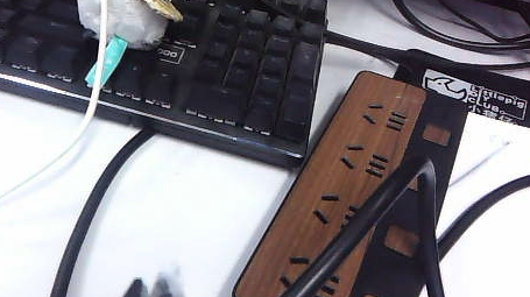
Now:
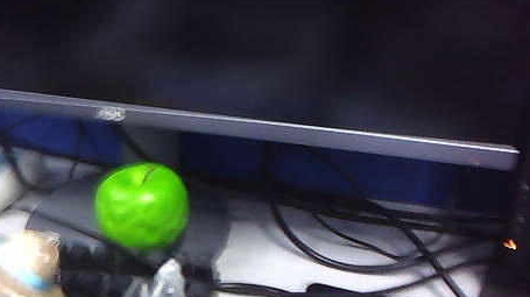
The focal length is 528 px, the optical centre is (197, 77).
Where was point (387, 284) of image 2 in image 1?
[489, 62]
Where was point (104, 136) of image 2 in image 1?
out of view
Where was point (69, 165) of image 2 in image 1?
out of view
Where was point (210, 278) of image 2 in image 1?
[322, 22]
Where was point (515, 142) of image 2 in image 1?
out of view
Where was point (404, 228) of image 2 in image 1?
[522, 11]
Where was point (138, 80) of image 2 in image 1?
out of view
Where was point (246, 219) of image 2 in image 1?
out of view
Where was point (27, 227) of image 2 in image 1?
out of view
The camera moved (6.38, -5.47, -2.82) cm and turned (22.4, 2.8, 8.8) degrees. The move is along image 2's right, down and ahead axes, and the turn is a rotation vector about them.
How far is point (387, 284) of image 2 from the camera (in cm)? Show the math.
Match in image 1: (489, 62)
Lens distortion: small
With the camera's turn undone = (489, 62) rotated by (-22.4, -2.8, -8.8) degrees = (480, 228)
Parallax in x = 480 - 387 = 93 px
Pixels from centre = 480 - 197 = 283 px
Depth = (focal length * move right - pixels from centre * move ahead) / parallax = (528 * 6.38 - 283 * (-2.82)) / 93 = (3368.64 - (-798.06)) / 93 = 4166.7 / 93 = 44.8 cm
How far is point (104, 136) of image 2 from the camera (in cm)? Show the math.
Match in image 1: out of view, so can't triangulate
Depth ≈ 63.7 cm
